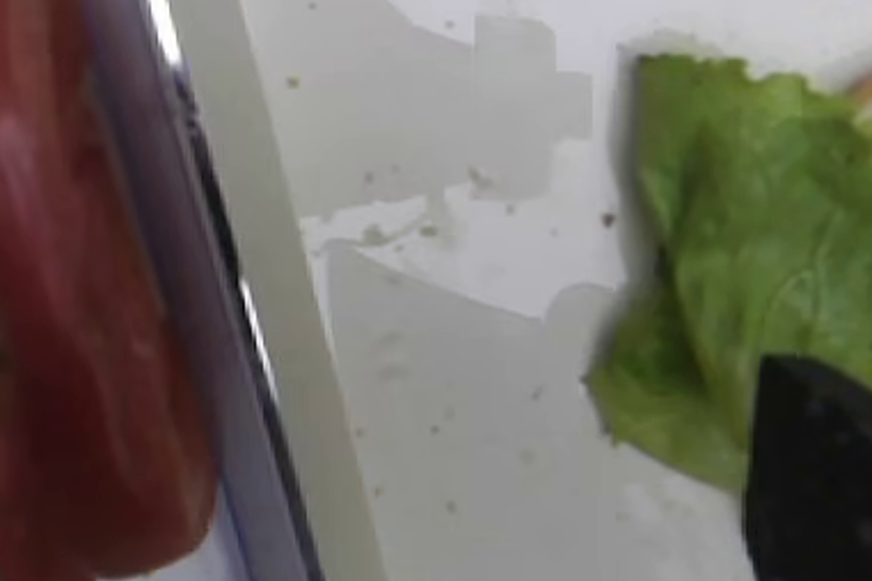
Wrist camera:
1. From the tips of the fingers, how far is it to the tomato slices at pixel (1,341)? I need it in centimetres. Number only.
4.9
